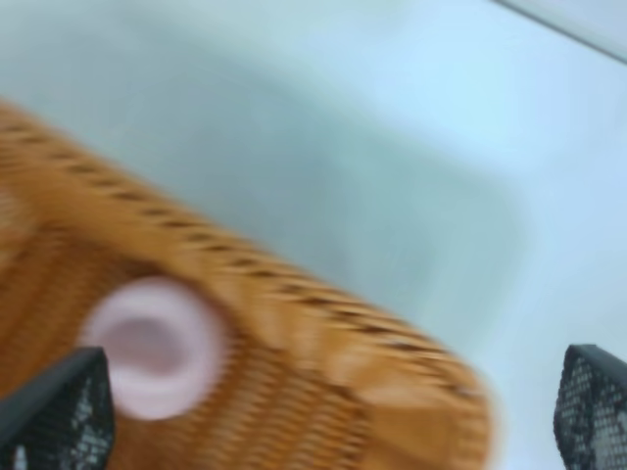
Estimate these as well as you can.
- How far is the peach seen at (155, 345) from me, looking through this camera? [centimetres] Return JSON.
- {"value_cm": 28.6}
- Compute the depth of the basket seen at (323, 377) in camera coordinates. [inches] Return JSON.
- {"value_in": 12.3}
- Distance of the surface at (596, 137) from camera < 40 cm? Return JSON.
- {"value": true}
